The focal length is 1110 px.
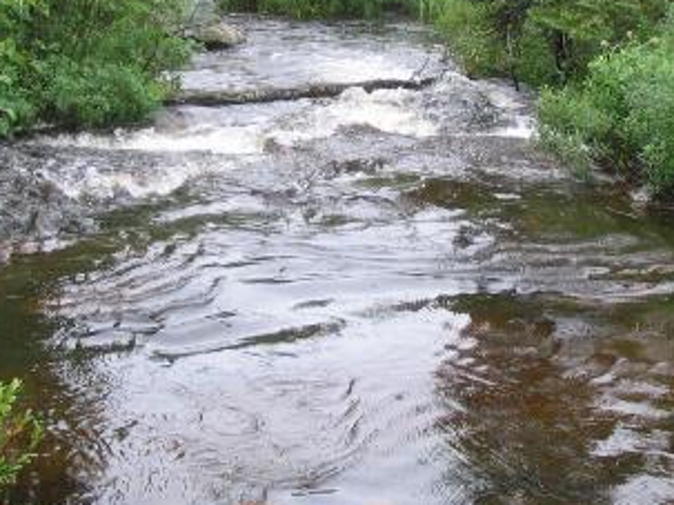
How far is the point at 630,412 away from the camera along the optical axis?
6756mm

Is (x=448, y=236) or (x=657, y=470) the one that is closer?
(x=657, y=470)

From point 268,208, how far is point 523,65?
7.56 m

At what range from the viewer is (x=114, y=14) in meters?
14.2

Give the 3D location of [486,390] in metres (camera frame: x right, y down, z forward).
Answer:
(0.95, 0.87, 7.13)

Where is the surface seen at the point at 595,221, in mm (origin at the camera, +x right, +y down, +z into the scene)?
(2644, -324, 11300)

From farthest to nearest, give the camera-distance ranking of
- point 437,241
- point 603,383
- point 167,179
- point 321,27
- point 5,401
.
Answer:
point 321,27 > point 167,179 > point 437,241 > point 603,383 > point 5,401

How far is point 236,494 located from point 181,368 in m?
1.82

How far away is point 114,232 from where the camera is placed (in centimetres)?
1053

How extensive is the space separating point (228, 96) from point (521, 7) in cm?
502

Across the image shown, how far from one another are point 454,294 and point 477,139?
6.20 meters

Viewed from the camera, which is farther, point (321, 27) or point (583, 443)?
point (321, 27)

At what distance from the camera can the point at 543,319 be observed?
8.49 metres

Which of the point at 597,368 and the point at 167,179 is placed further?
the point at 167,179

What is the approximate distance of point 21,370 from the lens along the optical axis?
7.22 meters

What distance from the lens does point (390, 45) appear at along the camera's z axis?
887 inches

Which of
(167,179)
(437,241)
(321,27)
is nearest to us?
(437,241)

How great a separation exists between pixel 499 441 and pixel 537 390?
84 centimetres

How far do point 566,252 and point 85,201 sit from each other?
191 inches

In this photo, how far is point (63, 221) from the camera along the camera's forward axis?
10.7 m

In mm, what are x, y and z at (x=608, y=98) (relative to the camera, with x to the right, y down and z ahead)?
(3221, -1821, 12965)

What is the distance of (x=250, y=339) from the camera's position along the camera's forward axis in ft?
26.2

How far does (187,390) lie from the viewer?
705 cm
